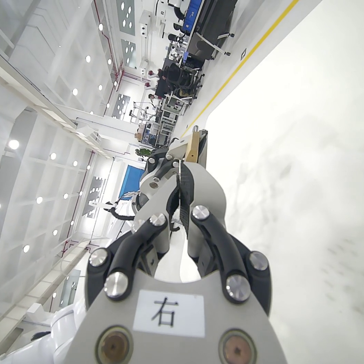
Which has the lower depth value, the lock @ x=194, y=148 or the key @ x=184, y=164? The key.
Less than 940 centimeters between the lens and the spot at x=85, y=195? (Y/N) Y.
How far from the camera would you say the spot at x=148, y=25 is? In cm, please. Approx. 447 centimeters.
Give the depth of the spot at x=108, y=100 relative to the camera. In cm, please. Approx. 582 centimeters.
